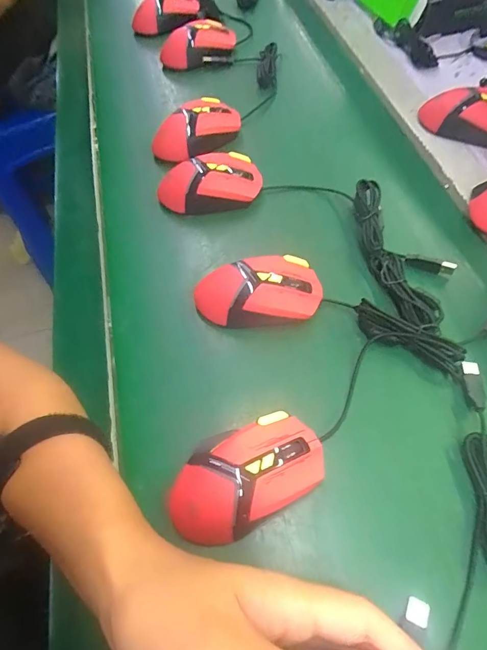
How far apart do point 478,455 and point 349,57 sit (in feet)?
2.17

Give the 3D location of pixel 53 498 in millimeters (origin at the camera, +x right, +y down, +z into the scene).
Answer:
(-109, 100, 230)

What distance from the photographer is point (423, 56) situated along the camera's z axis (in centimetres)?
63.4

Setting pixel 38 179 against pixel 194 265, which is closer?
pixel 194 265

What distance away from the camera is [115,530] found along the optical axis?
21.0 centimetres

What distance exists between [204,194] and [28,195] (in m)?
1.15

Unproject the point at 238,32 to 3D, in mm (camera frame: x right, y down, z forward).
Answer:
(-10, -546, 747)

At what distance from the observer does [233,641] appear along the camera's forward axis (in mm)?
159

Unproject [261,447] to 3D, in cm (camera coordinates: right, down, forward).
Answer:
(1.4, 9.2, 29.8)

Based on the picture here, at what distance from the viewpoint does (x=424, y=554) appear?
29.2 centimetres

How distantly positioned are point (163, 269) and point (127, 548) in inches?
11.99

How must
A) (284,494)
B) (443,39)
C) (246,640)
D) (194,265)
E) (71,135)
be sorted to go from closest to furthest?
(246,640) → (284,494) → (194,265) → (71,135) → (443,39)

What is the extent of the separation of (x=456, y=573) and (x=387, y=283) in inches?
9.66

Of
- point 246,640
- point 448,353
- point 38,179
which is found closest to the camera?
point 246,640

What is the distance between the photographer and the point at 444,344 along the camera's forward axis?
13.88 inches

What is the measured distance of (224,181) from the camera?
0.46 meters

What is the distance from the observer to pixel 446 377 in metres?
0.36

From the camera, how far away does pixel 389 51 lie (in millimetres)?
681

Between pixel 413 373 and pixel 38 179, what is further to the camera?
pixel 38 179

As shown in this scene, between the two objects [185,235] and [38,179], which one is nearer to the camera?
[185,235]

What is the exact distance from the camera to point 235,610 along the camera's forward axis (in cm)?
16.9

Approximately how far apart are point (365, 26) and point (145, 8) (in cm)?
41.3

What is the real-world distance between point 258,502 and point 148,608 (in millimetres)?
120
